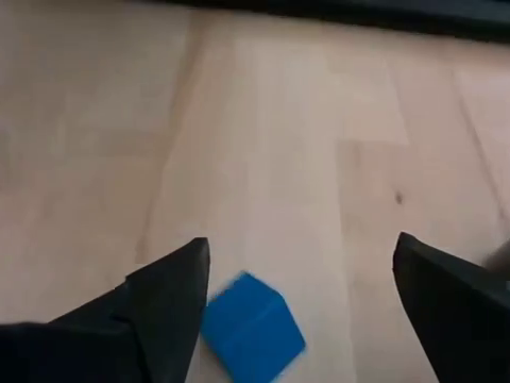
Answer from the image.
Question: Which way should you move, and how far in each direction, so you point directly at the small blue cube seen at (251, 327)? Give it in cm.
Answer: 1.6 cm left, 3.0 cm down.

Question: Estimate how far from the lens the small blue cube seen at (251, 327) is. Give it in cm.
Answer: 12.0 cm.

